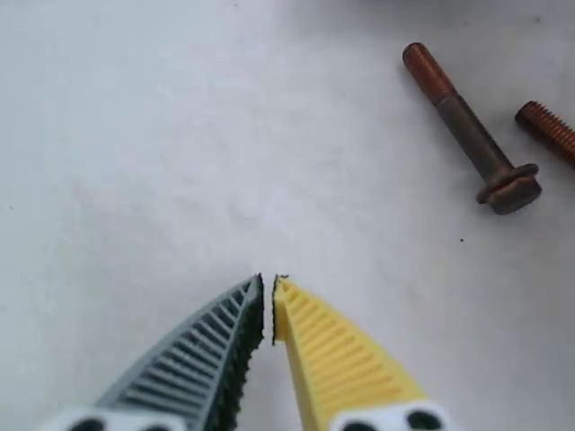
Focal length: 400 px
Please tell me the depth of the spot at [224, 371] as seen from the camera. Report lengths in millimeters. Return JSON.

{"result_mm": 90}

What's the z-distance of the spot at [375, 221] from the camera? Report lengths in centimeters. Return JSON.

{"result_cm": 16.8}

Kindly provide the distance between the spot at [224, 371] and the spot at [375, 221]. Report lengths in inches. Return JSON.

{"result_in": 3.9}

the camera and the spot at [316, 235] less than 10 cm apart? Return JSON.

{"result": false}

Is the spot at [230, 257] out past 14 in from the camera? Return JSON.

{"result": false}

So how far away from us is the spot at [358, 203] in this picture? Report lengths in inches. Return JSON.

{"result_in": 6.8}

